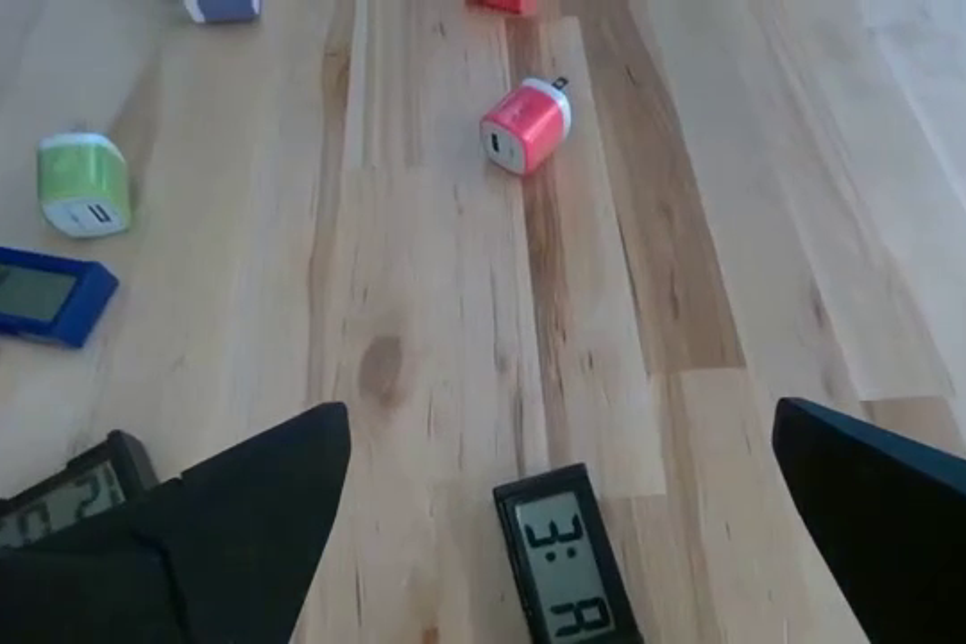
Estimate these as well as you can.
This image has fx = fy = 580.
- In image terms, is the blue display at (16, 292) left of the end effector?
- yep
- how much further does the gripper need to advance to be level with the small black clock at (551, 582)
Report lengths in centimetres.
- Estimated 5.6 centimetres.
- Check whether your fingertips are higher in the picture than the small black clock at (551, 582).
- Yep.
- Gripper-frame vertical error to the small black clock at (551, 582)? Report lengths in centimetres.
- Shift 9.5 centimetres down.
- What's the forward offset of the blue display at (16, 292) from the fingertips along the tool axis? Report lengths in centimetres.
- 12.8 centimetres.
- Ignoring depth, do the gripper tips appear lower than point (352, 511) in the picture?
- Nope.
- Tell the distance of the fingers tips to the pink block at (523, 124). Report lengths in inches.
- Close to 7.6 inches.
